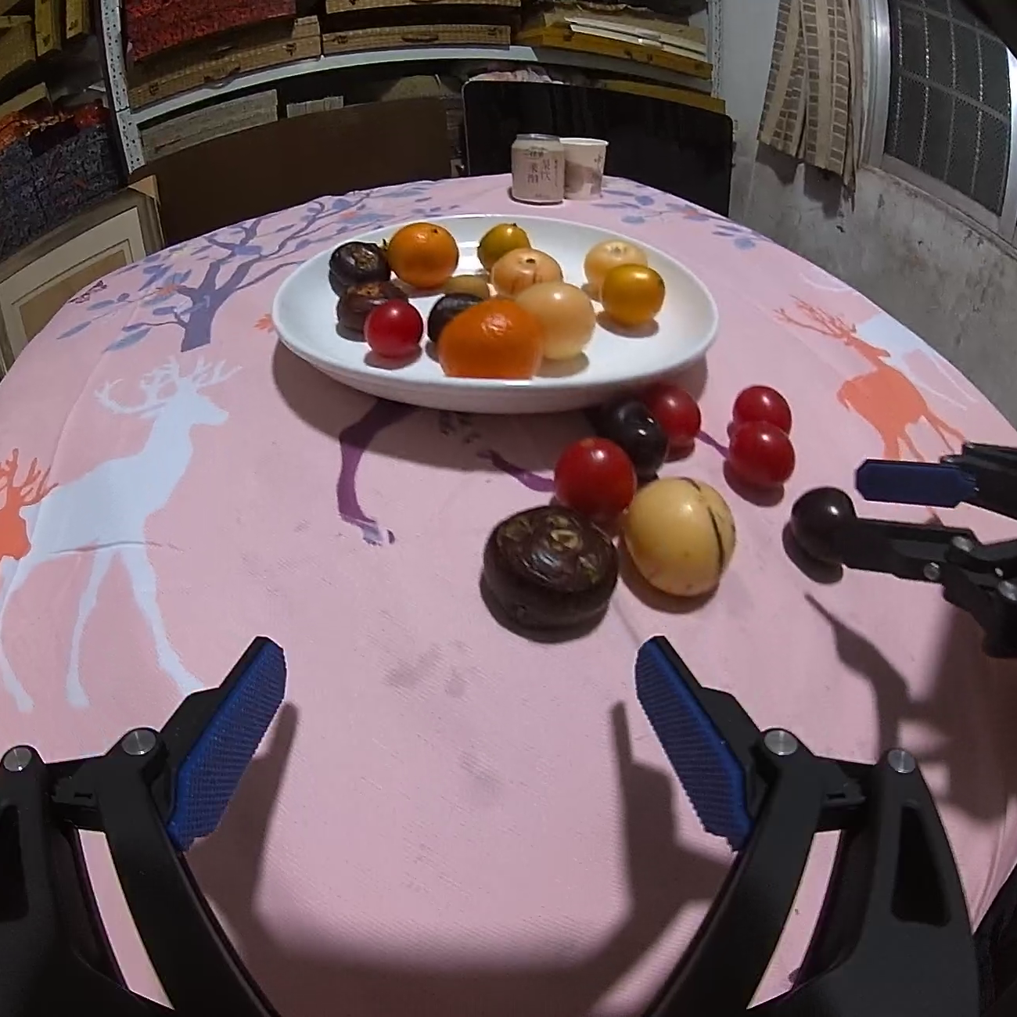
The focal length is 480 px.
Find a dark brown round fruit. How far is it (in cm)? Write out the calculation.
Pixel: (551, 565)
Edge pixels: (483, 565), (618, 573)
Size in pixels = sqrt((618 - 483)**2 + (573 - 565)**2) = 135 px
Real size ~ 4.2 cm
Distance from the camera = focal length * real size / size in pixels = 480 * 4.2 / 135 = 14.9 cm
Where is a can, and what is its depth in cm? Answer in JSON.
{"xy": [537, 169], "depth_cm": 46.0}
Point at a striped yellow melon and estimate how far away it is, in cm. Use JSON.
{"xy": [680, 534], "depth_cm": 13.5}
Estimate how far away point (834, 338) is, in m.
0.28
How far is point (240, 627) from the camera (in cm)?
14.8
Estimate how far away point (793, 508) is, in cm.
15.6
